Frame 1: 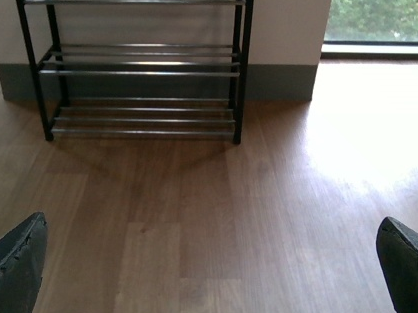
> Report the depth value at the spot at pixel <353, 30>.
Roughly 1536 millimetres.
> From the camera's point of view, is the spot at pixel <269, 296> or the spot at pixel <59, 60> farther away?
The spot at pixel <59, 60>.
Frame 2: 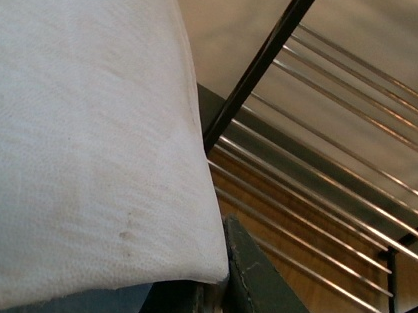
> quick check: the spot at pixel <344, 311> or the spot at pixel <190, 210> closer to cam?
The spot at pixel <190, 210>.
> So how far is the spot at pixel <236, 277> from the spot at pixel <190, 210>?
Roughly 15 millimetres.
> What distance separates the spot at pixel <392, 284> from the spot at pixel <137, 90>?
Roughly 774 millimetres.
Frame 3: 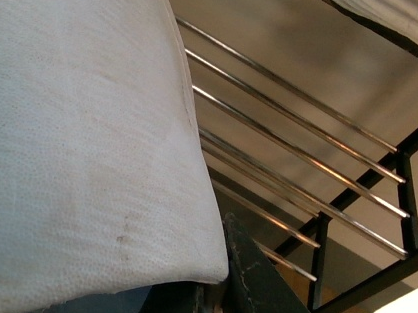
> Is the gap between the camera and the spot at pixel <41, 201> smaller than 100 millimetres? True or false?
True.
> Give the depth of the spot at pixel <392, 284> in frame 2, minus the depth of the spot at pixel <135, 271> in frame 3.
666 millimetres.
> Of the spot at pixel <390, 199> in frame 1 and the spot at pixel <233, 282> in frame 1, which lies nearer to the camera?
The spot at pixel <233, 282> in frame 1.
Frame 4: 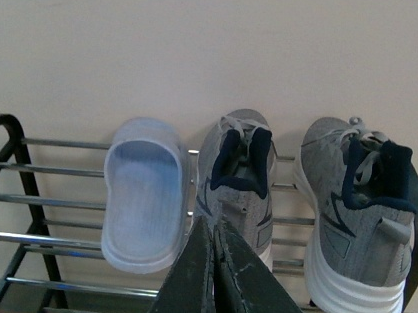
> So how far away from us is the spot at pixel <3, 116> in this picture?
Roughly 515 millimetres.
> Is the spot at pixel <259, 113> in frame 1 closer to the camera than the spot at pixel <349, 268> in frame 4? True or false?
False.
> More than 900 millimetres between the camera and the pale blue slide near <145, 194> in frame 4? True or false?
False.
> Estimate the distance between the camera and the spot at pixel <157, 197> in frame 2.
Roughly 69 millimetres.
